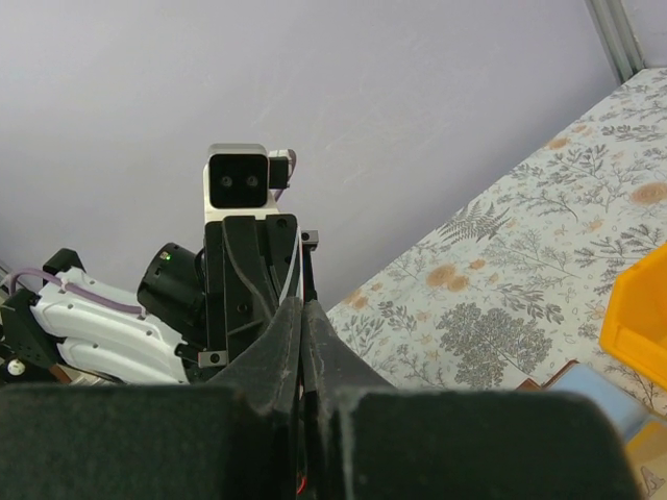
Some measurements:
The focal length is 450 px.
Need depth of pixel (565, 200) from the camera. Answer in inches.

approx. 24.6 inches

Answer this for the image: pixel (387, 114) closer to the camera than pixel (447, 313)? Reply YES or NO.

NO

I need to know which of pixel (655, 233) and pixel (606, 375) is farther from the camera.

pixel (655, 233)

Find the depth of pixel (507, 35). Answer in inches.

approx. 29.2 inches

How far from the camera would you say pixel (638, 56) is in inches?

approx. 30.6 inches

